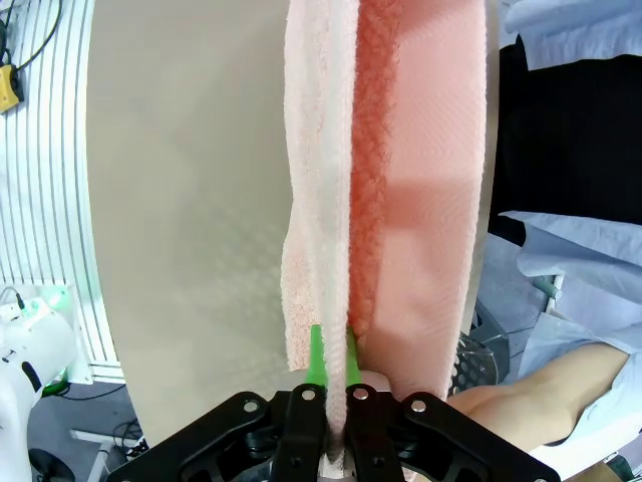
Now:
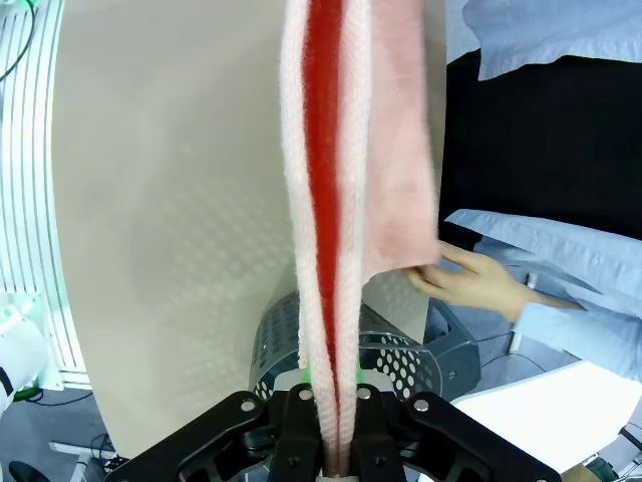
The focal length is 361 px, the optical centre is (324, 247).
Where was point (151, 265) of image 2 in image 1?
[195, 258]
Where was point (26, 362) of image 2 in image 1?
[54, 356]
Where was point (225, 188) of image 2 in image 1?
[275, 178]
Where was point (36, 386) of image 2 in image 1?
[64, 380]
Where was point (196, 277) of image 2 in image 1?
[242, 271]
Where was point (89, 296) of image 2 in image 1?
[126, 290]
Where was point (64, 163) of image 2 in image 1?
[100, 150]
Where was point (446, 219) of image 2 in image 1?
[501, 213]
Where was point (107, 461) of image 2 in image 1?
[130, 449]
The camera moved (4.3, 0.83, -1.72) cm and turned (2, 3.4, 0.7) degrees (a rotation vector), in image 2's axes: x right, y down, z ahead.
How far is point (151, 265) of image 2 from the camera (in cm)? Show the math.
Match in image 1: (195, 258)
Lens distortion: too large to triangulate
Depth ≈ 47.9 cm
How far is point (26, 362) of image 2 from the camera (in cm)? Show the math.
Match in image 1: (54, 356)
Lens distortion: too large to triangulate
Depth ≈ 51.9 cm
